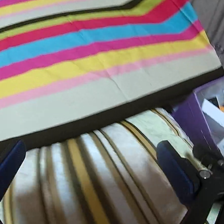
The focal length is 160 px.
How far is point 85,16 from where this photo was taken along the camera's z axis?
404 mm

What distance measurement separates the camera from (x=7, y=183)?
72mm

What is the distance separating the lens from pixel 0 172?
6.7cm

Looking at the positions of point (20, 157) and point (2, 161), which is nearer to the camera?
point (2, 161)

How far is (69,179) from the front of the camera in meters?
0.15

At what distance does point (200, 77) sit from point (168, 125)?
0.608 feet

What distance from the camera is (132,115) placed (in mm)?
255

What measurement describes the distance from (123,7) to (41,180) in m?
0.57

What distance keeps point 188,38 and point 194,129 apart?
31.7cm

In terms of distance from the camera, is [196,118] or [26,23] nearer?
[196,118]

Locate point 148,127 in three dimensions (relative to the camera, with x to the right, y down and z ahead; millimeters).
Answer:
(54, 23, 227)

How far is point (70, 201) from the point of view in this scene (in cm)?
12.9

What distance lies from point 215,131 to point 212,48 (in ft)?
0.96

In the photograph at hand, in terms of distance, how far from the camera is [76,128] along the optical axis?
8.69 inches

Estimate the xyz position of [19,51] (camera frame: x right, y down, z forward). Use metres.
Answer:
(-0.204, -0.133, 0.287)

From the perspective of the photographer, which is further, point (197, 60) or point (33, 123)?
point (197, 60)

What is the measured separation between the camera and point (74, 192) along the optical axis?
13.8 cm

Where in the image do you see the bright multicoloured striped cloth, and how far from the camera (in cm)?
(51, 58), 28.6 cm
